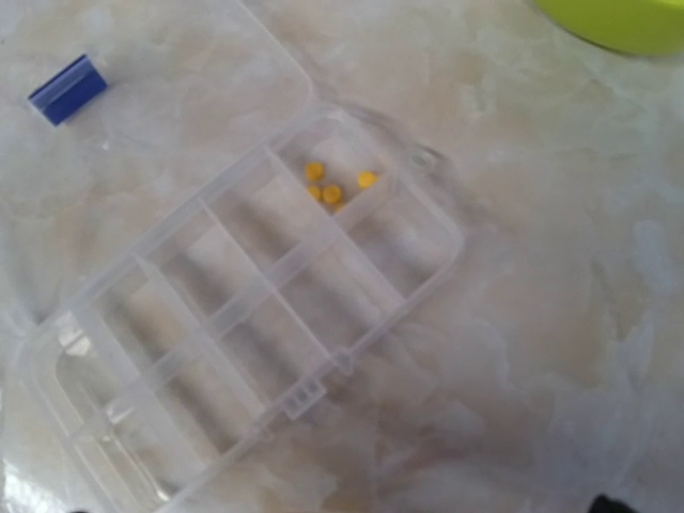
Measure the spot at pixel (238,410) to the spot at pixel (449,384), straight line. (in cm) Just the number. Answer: 6.3
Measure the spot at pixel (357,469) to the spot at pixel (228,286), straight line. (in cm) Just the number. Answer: 6.8
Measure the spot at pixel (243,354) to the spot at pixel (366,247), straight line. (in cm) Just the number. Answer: 5.0
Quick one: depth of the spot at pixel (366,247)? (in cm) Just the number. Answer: 16.9
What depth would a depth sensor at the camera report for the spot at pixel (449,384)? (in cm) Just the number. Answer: 15.7
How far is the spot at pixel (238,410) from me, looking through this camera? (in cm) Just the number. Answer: 15.8
